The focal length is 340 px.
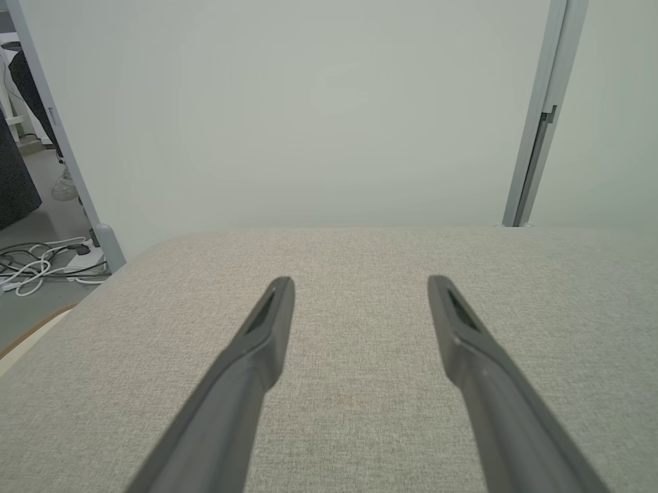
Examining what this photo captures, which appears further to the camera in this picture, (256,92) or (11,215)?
(11,215)

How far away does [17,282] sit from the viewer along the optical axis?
42.42 inches

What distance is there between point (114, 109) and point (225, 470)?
33.88 inches

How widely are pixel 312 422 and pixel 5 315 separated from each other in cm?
114.1

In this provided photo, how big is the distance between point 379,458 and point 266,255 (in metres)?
0.280

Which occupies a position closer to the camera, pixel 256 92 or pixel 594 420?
pixel 594 420

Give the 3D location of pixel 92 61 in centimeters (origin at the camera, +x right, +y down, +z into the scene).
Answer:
(-45.6, -35.8, 69.5)

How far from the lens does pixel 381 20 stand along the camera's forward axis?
60.9 cm

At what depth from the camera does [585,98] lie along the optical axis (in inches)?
24.64

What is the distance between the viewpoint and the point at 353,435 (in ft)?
0.686

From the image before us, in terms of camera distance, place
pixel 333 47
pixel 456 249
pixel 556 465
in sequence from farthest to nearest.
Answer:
pixel 333 47, pixel 456 249, pixel 556 465

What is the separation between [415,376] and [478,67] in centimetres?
62.6

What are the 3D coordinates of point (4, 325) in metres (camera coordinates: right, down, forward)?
(-0.848, 0.208, 0.925)

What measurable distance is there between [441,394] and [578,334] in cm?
14.1

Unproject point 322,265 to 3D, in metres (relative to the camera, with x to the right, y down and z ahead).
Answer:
(-0.007, 0.022, 0.390)

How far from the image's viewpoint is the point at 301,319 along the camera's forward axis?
0.307 meters

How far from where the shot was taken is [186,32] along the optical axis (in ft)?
2.145

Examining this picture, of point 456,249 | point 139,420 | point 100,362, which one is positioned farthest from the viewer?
point 456,249

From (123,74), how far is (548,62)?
0.830m

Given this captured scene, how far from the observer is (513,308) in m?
0.294

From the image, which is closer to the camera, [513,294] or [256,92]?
[513,294]

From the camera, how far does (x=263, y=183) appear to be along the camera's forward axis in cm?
78.2

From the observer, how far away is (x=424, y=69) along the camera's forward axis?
2.087ft
